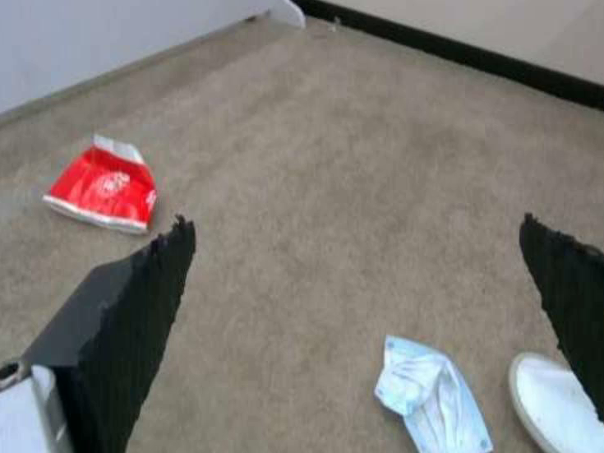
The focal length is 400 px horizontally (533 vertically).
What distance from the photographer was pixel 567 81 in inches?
43.18

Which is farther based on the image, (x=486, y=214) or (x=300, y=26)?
(x=300, y=26)

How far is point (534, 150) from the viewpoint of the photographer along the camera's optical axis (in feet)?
2.937

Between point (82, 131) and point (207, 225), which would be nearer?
point (207, 225)

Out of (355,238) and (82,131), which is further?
(82,131)

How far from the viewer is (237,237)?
637mm

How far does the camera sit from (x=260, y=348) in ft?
1.635

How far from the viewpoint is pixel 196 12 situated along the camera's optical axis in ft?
3.759

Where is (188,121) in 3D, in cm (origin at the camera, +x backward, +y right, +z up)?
(-88.1, -24.2, 17.0)

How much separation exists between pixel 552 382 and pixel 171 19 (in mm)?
1049

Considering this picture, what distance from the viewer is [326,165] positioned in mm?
797

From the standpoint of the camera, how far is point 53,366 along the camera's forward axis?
7.1 cm

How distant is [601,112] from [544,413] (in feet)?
3.113

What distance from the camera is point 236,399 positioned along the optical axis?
1.475 feet

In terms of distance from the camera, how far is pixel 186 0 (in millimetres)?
1106

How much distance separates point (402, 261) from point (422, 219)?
107 millimetres

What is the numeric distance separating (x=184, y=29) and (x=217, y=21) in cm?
12.9

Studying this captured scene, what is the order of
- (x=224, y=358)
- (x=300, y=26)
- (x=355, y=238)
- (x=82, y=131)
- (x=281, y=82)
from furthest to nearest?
(x=300, y=26)
(x=281, y=82)
(x=82, y=131)
(x=355, y=238)
(x=224, y=358)

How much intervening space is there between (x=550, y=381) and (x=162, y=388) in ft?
1.446

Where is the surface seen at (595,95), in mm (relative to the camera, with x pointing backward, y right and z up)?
(-1071, 822, 276)

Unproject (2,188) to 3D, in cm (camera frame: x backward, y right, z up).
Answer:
(-69.1, -49.3, 4.7)

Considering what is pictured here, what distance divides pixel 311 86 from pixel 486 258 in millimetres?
591

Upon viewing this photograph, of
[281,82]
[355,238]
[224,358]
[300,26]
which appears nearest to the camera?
[224,358]
